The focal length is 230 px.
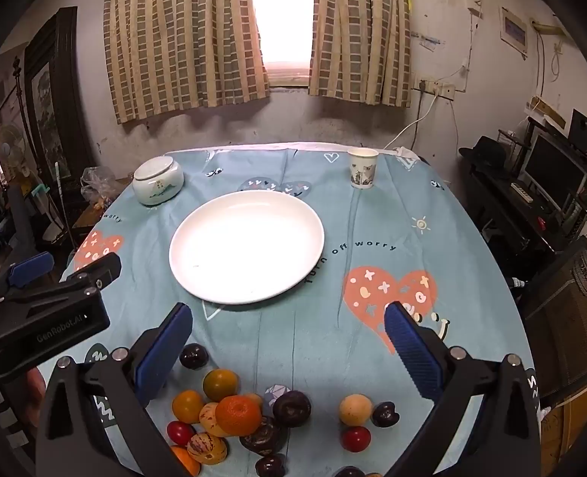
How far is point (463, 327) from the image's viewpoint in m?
0.258

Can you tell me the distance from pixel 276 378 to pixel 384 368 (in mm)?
133

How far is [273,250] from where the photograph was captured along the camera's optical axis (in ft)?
1.238

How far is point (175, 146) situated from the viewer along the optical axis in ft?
3.700

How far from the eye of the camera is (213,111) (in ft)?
3.311

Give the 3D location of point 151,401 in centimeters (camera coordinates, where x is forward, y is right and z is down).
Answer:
(19.6, -17.7, 20.5)

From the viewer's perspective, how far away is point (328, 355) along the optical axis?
0.259m

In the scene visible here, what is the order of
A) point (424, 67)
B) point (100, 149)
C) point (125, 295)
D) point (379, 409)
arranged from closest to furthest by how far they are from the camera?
point (379, 409) < point (125, 295) < point (424, 67) < point (100, 149)

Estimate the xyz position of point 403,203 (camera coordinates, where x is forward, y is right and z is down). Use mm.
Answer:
(465, 240, -77)

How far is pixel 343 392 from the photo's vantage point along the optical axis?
224mm

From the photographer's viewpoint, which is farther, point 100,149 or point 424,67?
point 100,149

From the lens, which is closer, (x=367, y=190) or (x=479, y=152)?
(x=367, y=190)

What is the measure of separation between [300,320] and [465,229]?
39.1 centimetres

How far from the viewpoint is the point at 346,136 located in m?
1.087

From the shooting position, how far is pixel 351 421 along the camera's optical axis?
7.08 inches

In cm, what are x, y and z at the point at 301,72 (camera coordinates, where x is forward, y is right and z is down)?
(88.9, 4.2, -77.5)

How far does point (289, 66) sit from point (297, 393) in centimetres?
117.5

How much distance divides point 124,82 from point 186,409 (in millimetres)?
1423

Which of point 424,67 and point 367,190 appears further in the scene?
point 424,67

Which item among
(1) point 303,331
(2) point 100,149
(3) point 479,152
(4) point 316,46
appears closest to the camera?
(1) point 303,331

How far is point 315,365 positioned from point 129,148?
5.019ft

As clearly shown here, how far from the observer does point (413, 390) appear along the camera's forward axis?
21.3 centimetres

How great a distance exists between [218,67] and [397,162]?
82.5cm
